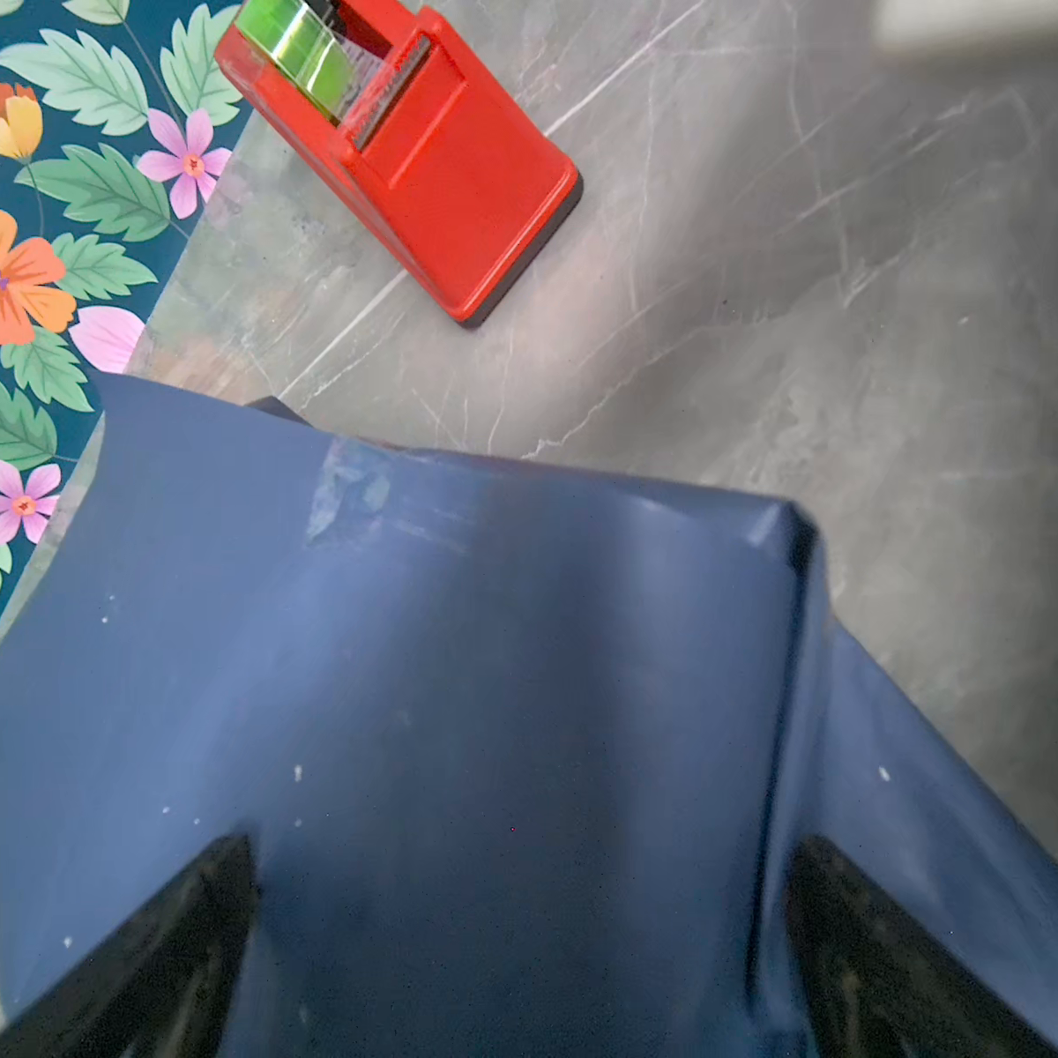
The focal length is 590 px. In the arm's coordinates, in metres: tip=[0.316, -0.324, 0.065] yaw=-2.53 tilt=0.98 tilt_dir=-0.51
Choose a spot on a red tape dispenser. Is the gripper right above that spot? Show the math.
Red tape dispenser: pixel (437, 175)
Where the gripper would land: (651, 849)
Offset right in the picture ≈ -0.030 m
Offset up in the picture ≈ 0.169 m
Picture right, in the arm's axes = (cos(yaw), sin(yaw)) = (cos(-2.53), sin(-2.53)) = (-0.819, -0.574)
Picture up, in the arm's axes = (-sin(yaw), cos(yaw)) = (0.574, -0.819)
Move = offset right × picture right + offset up × picture up = -0.030 × (-0.819, -0.574) + 0.169 × (0.574, -0.819) = (0.122, -0.121) m
New position = tip + move = (0.316, -0.324) + (0.122, -0.121) = (0.438, -0.445) m
Distance to move = √(0.122² + (-0.121)²) = 0.172 m
Lined up (within 0.02 m)? 0.172 ≥ 0.02, so no
